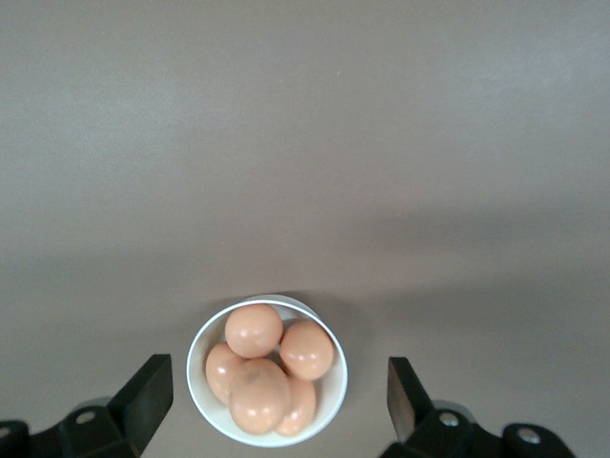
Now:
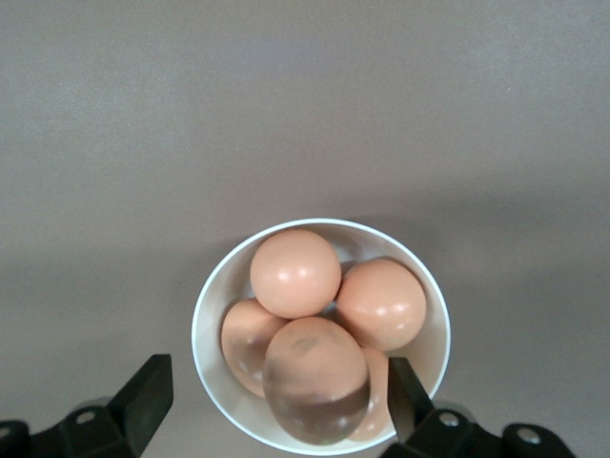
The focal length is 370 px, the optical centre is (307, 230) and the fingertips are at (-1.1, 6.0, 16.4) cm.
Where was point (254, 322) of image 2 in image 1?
[226, 358]
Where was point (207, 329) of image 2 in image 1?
[196, 361]
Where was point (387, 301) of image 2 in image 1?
[306, 351]
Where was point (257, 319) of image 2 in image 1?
[228, 357]
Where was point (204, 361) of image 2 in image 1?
[194, 381]
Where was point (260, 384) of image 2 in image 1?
[227, 398]
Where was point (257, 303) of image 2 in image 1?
[228, 347]
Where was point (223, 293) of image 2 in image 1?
[208, 338]
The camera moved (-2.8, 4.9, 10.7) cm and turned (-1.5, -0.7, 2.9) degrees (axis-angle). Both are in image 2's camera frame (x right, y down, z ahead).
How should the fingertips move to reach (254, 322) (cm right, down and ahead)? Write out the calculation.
Same point in image 1: (226, 358)
Lens distortion: small
With the camera's turn undone = (226, 358) rotated by (1.5, 0.7, -2.9) degrees = (238, 351)
Shift in y = 351 - 322 = 29 px
Pixels from centre = 351 - 230 = 121 px
Depth = (focal length · move down - pixels from centre · move ahead) / shift = (370 · 4.9 - 121 · 10.7) / 29 = (1813 - 1294.7) / 29 = 518.3 / 29 = 17.9 cm
Right of the camera = (x - centre x) · depth / focal length = (254 - 307) · 17.9 / 370 = -2.6 cm
Down from the camera = (y - centre y) · depth / focal length = (322 - 230) · 17.9 / 370 = 4.5 cm
Offset = (right, down, depth) - fingertips = (-2.6, 4.5, 17.9) - (-1.1, 6.0, 16.4) = (-1.5, -1.5, 1.5) cm
Between the fingers? no
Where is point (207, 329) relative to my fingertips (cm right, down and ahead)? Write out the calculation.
Same point in image 1: (196, 361)
Lens distortion: small
With the camera's turn undone = (196, 361) rotated by (1.5, 0.7, -2.9) degrees = (208, 355)
Shift in y = 355 - 329 = 26 px
Pixels from centre = 355 - 230 = 125 px
Depth = (focal length · move down - pixels from centre · move ahead) / shift = (370 · 4.9 - 125 · 10.7) / 26 = (1813 - 1337.5) / 26 = 475.5 / 26 = 18.3 cm
Right of the camera = (x - centre x) · depth / focal length = (207 - 307) · 18.3 / 370 = -4.9 cm
Down from the camera = (y - centre y) · depth / focal length = (329 - 230) · 18.3 / 370 = 4.9 cm
Offset = (right, down, depth) - fingertips = (-4.9, 4.9, 18.3) - (-1.1, 6.0, 16.4) = (-3.8, -1.1, 1.9) cm
Between the fingers? no
